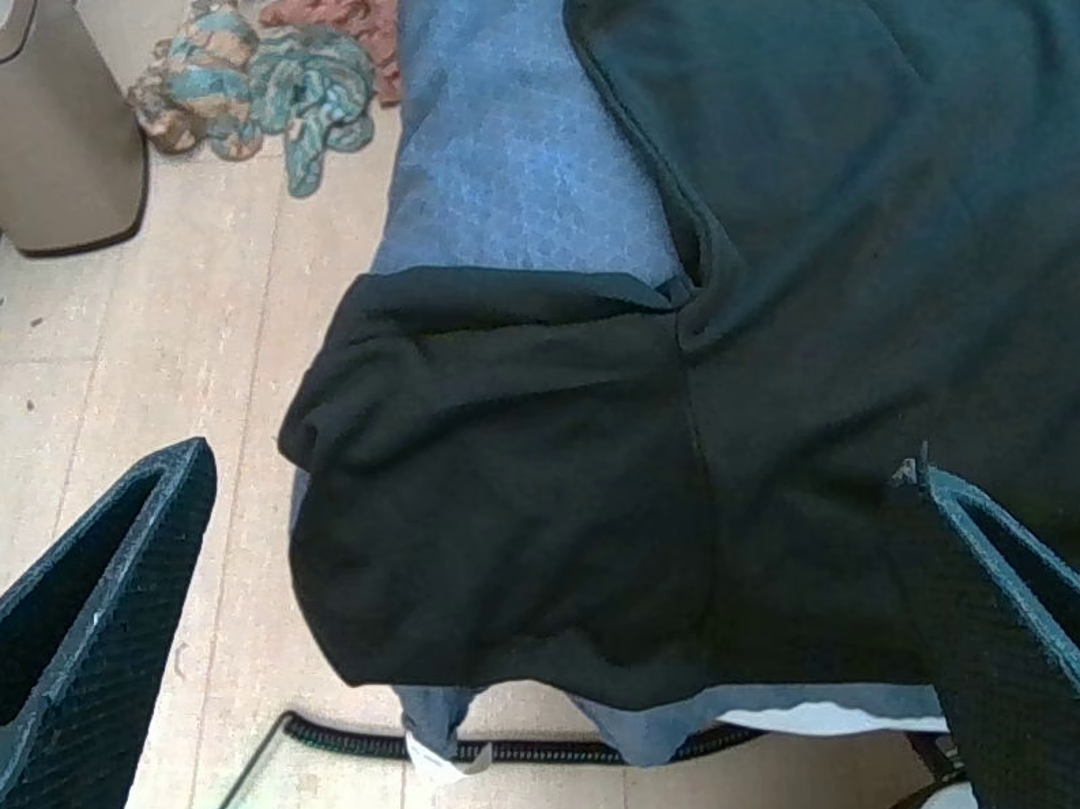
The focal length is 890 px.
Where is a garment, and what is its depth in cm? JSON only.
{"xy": [1007, 199], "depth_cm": 28.3}
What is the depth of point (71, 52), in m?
1.008
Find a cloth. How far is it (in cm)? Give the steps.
Location: (239, 83)
Edges: (152, 57), (372, 133)
Apparent span = √((372 - 152)² + (133 - 57)²) = 233 px
Real span ≈ 31.9 cm
Depth = focal length · real span / apparent span = 890 · 31.9 / 233 = 121.8 cm
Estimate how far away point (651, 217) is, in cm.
30.3
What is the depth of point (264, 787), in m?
0.899
